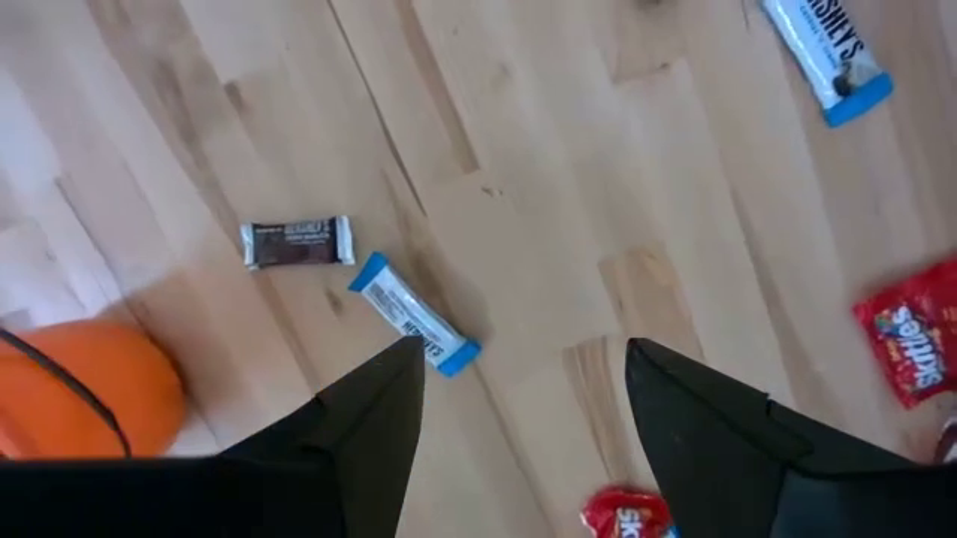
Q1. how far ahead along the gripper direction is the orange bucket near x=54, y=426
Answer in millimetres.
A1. 101

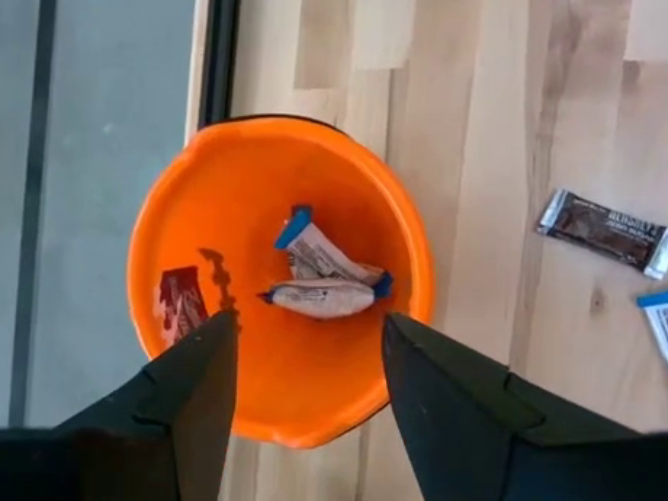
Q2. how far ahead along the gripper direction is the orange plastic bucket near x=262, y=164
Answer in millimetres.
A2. 185

